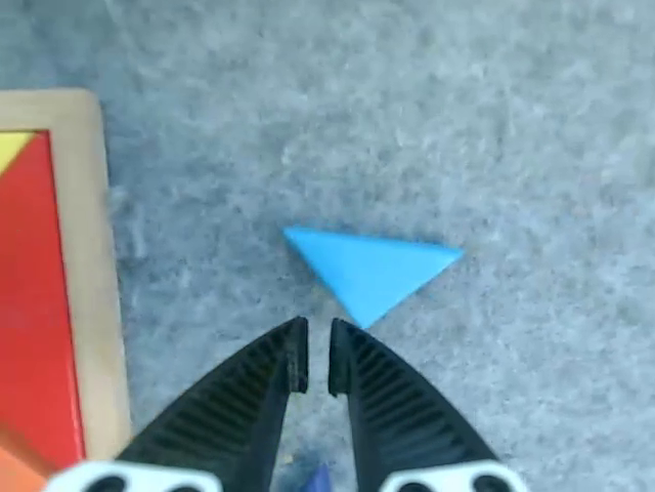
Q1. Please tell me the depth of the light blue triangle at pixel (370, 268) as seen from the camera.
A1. 5 in.

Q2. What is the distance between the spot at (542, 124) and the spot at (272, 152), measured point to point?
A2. 3 in.

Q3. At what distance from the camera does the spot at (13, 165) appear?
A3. 5 in.

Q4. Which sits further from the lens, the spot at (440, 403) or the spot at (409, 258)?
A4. The spot at (409, 258).

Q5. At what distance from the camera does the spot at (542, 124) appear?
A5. 5 in.

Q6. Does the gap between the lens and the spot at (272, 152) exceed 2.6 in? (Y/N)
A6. Y.

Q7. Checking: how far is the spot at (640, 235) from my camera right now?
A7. 5 in.

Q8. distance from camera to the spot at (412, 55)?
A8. 5 in.

